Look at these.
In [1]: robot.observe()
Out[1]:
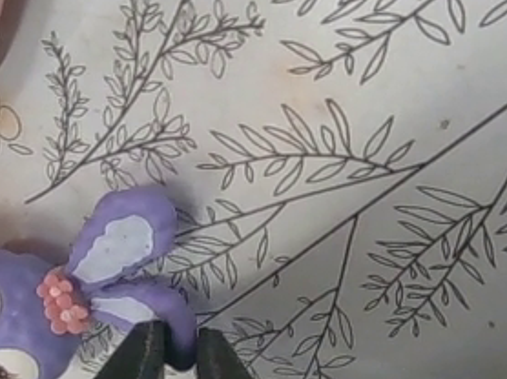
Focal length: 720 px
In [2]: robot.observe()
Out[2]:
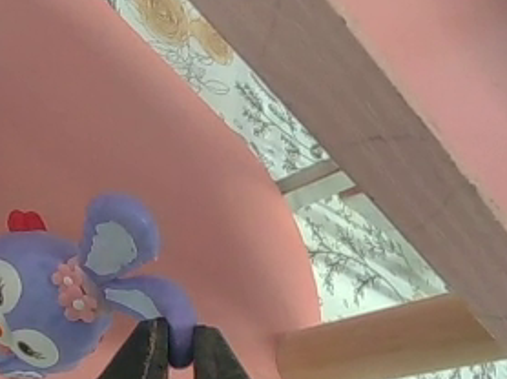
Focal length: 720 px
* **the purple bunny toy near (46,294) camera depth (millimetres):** 156
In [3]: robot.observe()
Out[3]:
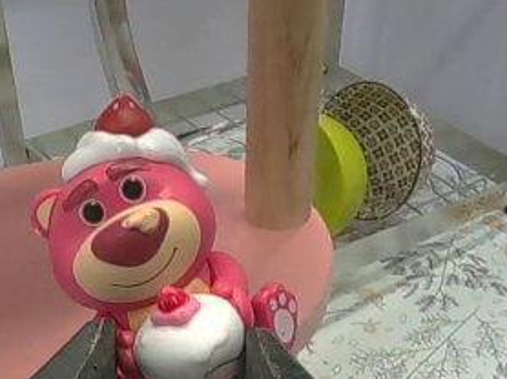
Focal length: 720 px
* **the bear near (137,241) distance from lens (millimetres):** 138
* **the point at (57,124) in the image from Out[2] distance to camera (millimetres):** 268
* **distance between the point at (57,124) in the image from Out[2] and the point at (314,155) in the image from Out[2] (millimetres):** 227
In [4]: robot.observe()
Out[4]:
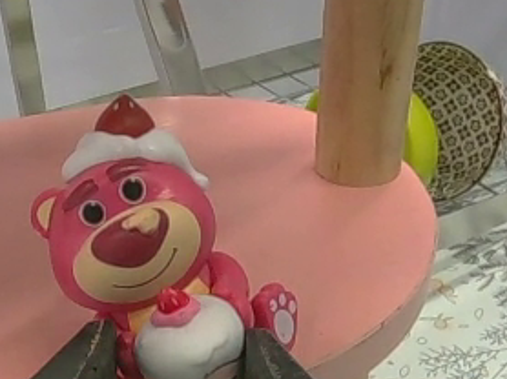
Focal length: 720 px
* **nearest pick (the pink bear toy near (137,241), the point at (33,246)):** pink bear toy near (137,241)
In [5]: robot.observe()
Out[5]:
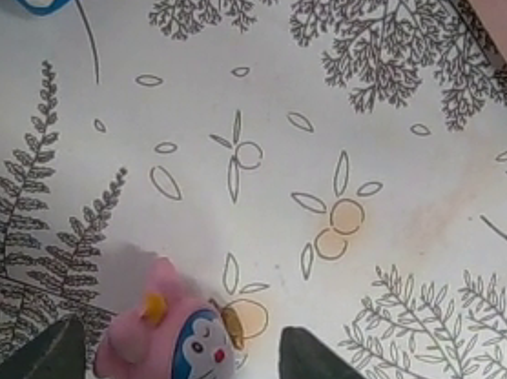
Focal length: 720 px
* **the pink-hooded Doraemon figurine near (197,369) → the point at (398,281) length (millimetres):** 70
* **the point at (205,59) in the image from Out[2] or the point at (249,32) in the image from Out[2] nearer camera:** point at (249,32) in the image from Out[2]
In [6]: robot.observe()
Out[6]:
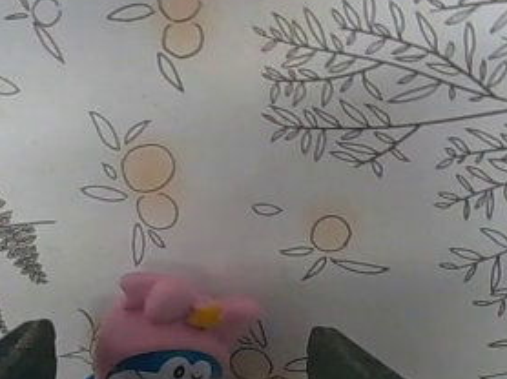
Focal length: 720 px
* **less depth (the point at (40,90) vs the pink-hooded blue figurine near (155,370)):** pink-hooded blue figurine near (155,370)
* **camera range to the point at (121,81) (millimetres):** 159
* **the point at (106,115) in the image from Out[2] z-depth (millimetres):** 290
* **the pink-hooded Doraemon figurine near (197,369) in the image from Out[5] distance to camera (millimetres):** 145
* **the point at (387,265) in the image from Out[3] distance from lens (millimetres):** 620
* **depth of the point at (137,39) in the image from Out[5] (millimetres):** 156
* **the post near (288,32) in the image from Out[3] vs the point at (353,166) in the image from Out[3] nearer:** post near (288,32) in the image from Out[3]
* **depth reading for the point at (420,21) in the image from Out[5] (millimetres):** 180
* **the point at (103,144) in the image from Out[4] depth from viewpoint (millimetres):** 149
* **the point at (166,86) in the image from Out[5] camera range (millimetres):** 161
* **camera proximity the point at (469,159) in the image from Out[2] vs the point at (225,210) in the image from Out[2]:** point at (469,159) in the image from Out[2]
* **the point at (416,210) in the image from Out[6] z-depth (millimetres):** 149
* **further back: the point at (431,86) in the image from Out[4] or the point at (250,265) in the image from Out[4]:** point at (431,86) in the image from Out[4]
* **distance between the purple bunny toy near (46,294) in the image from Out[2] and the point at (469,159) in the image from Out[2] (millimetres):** 96
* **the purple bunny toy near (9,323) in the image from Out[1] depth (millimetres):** 141
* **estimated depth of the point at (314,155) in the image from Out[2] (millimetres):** 465
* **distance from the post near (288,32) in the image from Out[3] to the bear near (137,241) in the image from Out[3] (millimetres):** 155
